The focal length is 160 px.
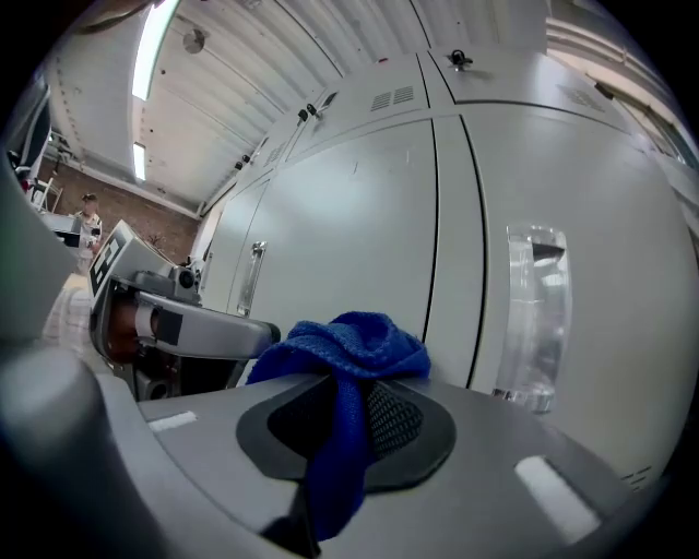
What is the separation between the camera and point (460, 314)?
0.276 ft

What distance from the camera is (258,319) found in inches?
7.27

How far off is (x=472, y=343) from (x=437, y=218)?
0.083 meters

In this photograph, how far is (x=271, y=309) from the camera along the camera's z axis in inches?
6.86

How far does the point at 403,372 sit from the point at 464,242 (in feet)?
0.290

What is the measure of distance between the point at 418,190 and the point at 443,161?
3.8 cm

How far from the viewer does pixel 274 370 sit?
0.320 ft

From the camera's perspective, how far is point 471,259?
87 millimetres

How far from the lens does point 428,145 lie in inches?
4.67

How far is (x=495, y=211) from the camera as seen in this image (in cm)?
8.1

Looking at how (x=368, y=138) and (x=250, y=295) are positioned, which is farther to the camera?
(x=250, y=295)

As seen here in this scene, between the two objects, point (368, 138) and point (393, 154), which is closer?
point (393, 154)

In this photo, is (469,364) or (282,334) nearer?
(469,364)

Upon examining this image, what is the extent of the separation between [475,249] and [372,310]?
78 millimetres

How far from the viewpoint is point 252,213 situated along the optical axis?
0.897ft

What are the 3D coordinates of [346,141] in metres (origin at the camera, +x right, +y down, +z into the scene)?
(-0.002, -0.192, 0.184)

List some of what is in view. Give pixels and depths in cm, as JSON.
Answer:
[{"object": "cloth", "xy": [346, 351], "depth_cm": 9.1}]

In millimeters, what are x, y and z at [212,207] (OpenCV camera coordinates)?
(-3216, -1768, 3050)
